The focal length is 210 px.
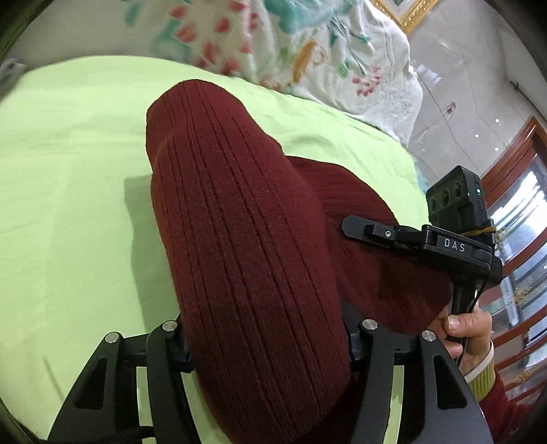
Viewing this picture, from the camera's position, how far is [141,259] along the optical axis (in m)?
0.134

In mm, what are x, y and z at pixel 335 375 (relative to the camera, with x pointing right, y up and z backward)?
(23, -51, -58)

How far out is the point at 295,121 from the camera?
361 mm

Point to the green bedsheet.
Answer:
(68, 170)

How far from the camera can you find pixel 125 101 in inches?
7.68

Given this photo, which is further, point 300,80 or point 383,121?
point 383,121

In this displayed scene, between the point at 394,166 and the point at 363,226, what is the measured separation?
0.535 metres

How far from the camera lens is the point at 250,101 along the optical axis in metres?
0.329

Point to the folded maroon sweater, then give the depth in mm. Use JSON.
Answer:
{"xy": [245, 246], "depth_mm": 74}

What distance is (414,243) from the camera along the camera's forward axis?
0.122 m

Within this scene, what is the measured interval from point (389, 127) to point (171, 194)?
83.8 cm

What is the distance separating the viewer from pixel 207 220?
78 mm

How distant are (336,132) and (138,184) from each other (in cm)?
41.7

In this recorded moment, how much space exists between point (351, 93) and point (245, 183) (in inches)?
23.31

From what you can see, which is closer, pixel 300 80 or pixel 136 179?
pixel 136 179

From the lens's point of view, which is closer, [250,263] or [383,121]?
[250,263]

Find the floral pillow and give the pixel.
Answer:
[307, 44]

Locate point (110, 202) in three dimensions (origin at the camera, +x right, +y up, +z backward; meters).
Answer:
(-0.137, 0.024, -0.143)

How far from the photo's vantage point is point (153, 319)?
0.382 ft

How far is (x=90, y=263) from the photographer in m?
0.111
